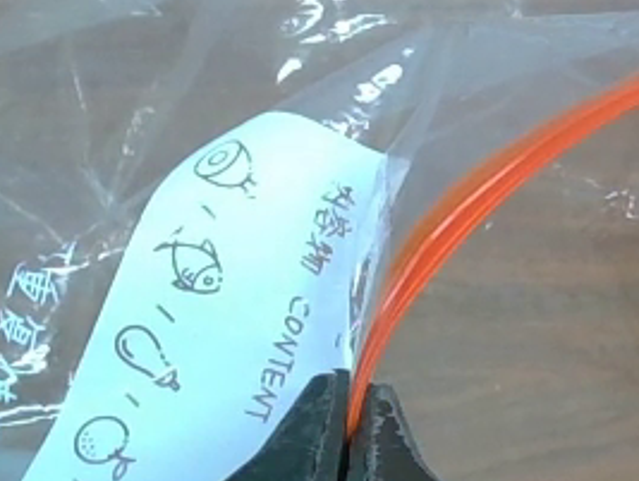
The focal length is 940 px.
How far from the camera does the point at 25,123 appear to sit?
1.070 feet

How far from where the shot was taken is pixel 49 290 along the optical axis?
31.4cm

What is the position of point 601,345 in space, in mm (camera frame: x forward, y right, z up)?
(352, 109, -41)

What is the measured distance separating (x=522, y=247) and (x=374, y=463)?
257 mm

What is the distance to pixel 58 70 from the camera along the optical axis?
13.12 inches

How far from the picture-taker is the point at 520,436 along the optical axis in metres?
0.337

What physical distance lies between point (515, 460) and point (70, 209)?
0.589 ft

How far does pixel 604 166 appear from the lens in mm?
371

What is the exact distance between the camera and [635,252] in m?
0.365

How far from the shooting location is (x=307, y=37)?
0.354 meters

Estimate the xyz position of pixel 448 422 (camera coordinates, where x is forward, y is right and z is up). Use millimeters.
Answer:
(332, 47, -65)

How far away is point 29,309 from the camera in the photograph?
1.024ft

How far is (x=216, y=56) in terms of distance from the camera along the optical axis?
34.7 cm

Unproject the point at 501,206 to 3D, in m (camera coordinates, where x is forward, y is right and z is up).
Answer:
(0.356, 0.071, 0.013)
